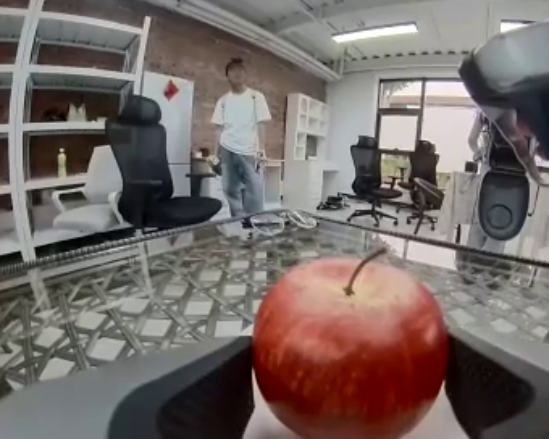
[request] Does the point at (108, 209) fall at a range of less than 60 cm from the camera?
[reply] no
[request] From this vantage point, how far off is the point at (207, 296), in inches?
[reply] 9.2
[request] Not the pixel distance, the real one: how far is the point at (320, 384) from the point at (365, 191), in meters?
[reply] 2.738
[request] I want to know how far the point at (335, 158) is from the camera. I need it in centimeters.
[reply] 426.2
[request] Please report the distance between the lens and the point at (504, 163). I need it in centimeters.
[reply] 93.8
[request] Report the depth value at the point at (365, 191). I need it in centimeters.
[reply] 260.4
